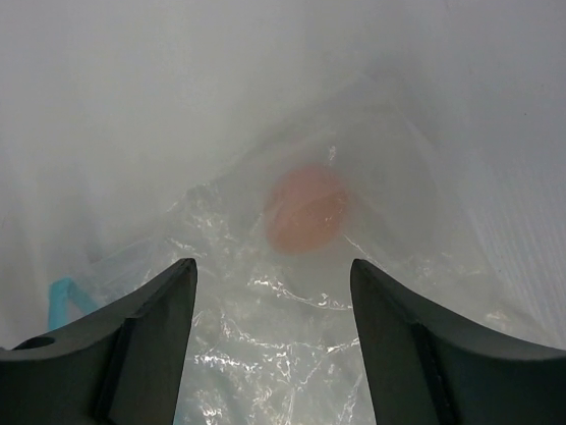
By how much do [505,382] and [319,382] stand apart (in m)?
0.233

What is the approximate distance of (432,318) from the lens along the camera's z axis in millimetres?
89

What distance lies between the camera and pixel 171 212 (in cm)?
29.6

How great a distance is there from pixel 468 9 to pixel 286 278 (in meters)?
0.202

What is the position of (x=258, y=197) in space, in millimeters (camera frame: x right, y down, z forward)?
(-17, -11, 277)

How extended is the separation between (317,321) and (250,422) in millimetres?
90

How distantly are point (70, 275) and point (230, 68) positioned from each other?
0.210 m

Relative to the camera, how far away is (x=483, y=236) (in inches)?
9.37

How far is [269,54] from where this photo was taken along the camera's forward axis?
275mm

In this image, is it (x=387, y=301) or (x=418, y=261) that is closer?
(x=387, y=301)

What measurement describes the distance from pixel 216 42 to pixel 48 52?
0.509 feet

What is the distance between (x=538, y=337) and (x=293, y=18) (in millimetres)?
251

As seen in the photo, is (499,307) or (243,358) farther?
(243,358)

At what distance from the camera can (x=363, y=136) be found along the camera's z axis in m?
0.257

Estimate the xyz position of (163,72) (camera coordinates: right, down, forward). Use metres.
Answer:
(-0.090, -0.105, 0.298)

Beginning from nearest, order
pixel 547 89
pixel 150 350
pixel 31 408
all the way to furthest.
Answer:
pixel 31 408
pixel 150 350
pixel 547 89

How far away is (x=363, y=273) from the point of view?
13.1 centimetres

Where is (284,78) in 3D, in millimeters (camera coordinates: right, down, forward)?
(1, -91, 272)

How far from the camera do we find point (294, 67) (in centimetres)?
27.0

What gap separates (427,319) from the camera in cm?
8.9

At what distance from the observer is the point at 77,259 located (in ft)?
1.052

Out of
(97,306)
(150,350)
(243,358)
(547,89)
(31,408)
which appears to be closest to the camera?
(31,408)

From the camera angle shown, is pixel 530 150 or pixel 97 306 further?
pixel 97 306
